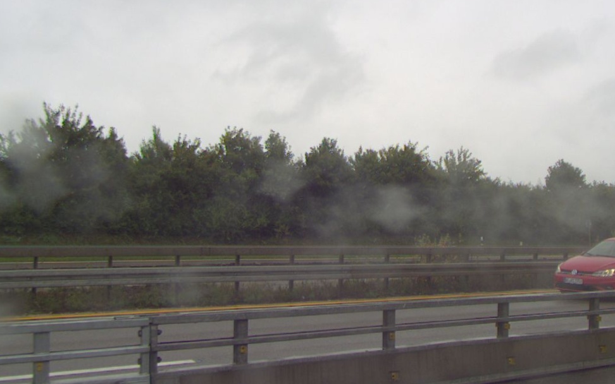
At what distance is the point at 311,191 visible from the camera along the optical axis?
44487 millimetres

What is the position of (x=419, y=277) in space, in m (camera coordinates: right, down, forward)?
(2.87, 2.12, 15.86)

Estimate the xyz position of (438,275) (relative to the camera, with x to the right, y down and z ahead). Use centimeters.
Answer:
(350, 213, 1647)

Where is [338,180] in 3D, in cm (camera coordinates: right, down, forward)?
(217, -76, 4409)

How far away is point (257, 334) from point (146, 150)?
31.9 meters

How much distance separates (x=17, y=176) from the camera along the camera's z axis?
35927mm

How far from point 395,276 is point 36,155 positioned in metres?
25.6

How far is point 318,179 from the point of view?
43.3 m

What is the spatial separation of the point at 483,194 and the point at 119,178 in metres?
29.6

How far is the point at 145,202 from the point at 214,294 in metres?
25.2

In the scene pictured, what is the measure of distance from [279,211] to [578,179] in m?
32.0

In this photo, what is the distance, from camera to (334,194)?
44759mm

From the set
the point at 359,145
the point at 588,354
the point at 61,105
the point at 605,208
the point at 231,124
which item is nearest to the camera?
the point at 588,354

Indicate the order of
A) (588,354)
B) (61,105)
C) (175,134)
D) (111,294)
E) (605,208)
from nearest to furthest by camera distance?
(588,354) < (111,294) < (61,105) < (175,134) < (605,208)

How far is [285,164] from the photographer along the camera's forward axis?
42.3 metres

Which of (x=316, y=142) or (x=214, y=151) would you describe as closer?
(x=214, y=151)

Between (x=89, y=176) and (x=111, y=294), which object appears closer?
(x=111, y=294)

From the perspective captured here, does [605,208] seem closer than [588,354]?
No

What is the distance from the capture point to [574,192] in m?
57.8

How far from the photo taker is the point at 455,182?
5099 cm

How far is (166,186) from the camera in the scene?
38686mm

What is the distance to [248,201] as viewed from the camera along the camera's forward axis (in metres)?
41.9

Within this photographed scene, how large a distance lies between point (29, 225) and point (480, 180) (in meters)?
34.5
